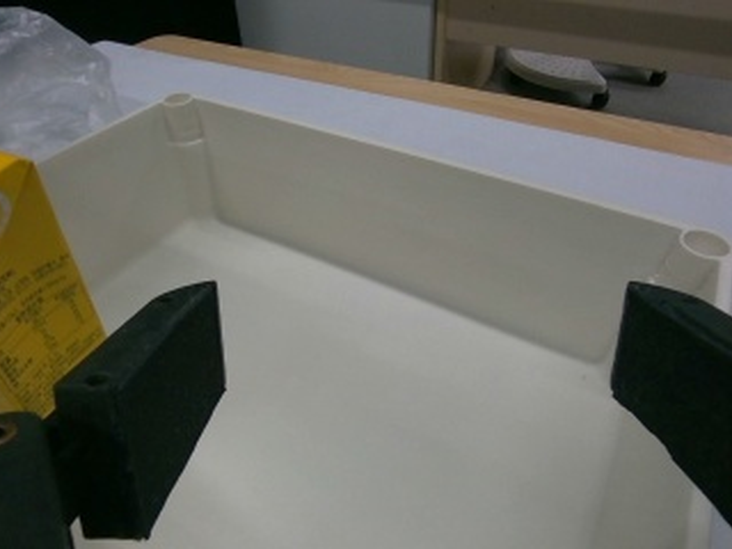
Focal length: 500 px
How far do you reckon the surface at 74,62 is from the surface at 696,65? 1.375 m
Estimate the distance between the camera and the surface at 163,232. 0.312 m
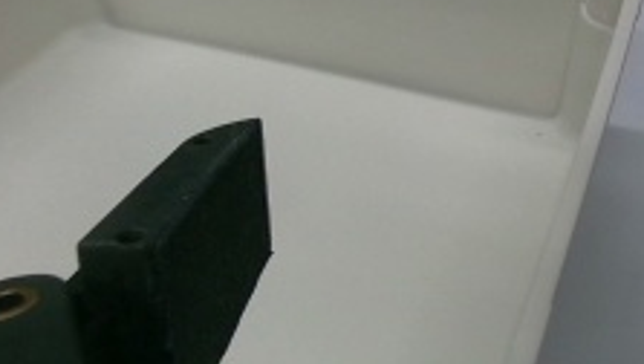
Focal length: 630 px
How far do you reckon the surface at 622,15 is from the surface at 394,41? 0.115 m
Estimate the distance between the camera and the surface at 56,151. 0.296 m
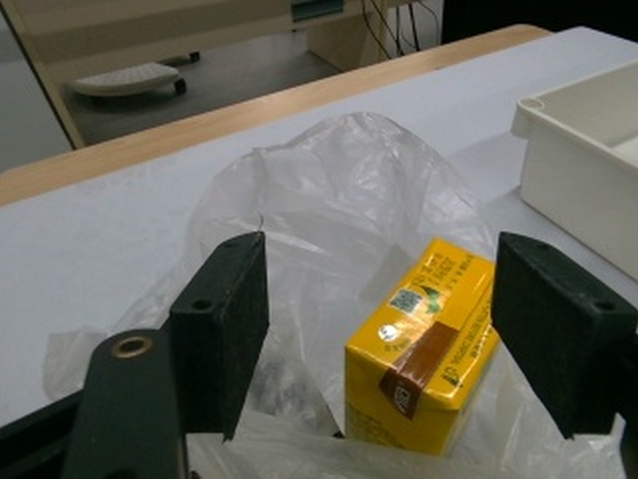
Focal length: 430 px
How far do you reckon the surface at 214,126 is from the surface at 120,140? 0.102 m
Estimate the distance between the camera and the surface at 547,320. 0.078 m
